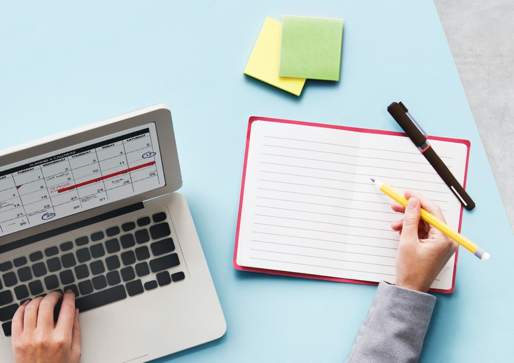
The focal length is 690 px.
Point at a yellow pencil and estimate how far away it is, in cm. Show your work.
Pixel: (435, 222)
Endpoints: (372, 179), (488, 259)
Apparent span = sqrt((488 - 372)^2 + (259 - 179)^2) = 141 px
Actual span ≈ 16.2 cm
Distance from the camera = focal length * actual span / apparent span = 690 * 16.2 / 141 = 79.3 cm
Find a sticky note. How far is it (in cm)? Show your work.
Pixel: (270, 59)
Endpoints: (264, 21), (287, 91)
Apparent span = sqrt((287 - 264)^2 + (91 - 21)^2) = 74 px
Actual span ≈ 9.1 cm
Distance from the camera = focal length * actual span / apparent span = 690 * 9.1 / 74 = 84.9 cm
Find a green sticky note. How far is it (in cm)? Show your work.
Pixel: (311, 48)
Endpoints: (305, 16), (315, 78)
Apparent span = sqrt((315 - 305)^2 + (78 - 16)^2) = 63 px
Actual span ≈ 7.7 cm
Distance from the camera = focal length * actual span / apparent span = 690 * 7.7 / 63 = 84.3 cm
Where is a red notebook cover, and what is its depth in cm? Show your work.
Pixel: (344, 128)
Endpoints: (239, 208), (465, 186)
Apparent span = sqrt((465 - 239)^2 + (208 - 186)^2) = 227 px
Actual span ≈ 27.2 cm
Distance from the camera = focal length * actual span / apparent span = 690 * 27.2 / 227 = 82.7 cm
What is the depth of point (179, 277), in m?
0.79
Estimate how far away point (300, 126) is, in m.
0.84
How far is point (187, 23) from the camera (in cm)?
85.3
